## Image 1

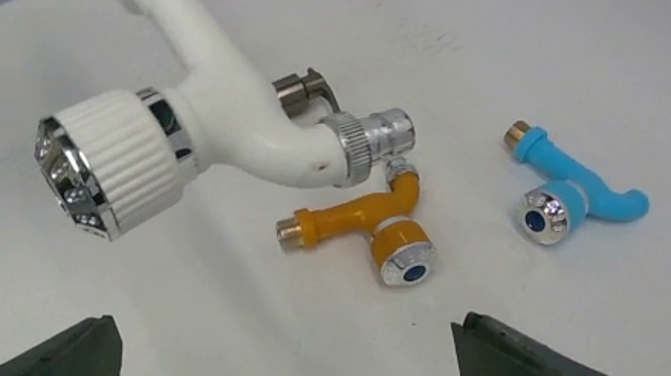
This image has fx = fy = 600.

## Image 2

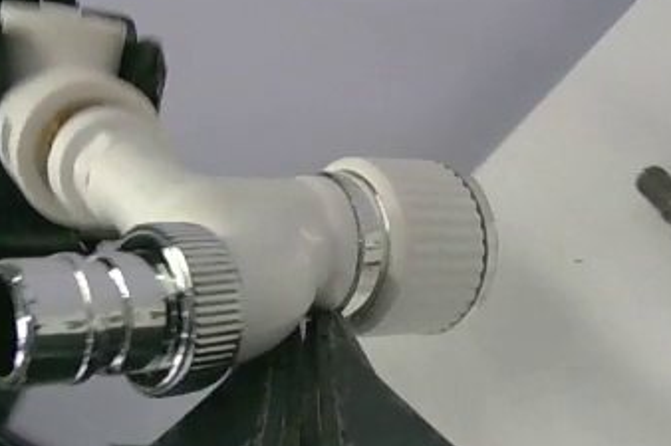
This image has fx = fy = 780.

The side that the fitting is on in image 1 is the right.
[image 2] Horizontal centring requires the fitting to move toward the right.
